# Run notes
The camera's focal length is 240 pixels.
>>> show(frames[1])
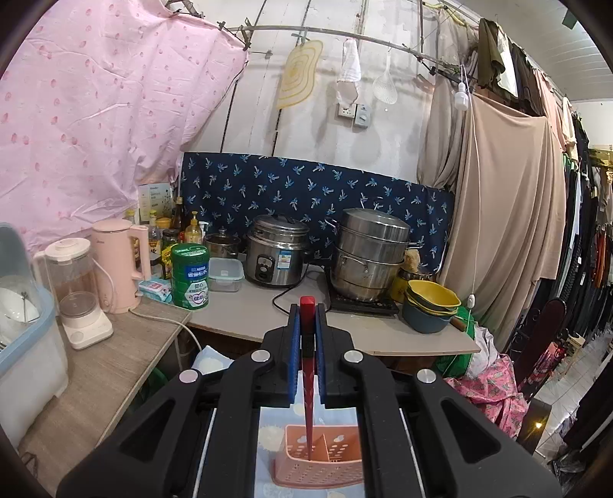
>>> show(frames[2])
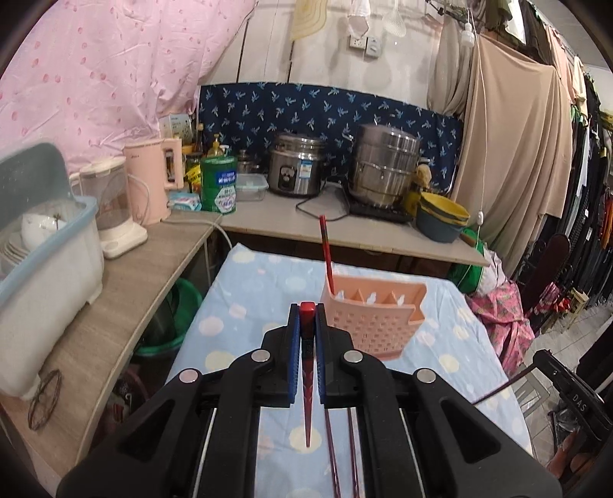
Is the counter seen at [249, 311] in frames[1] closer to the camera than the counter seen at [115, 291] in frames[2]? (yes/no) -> No
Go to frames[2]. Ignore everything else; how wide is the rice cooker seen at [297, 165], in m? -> 0.224 m
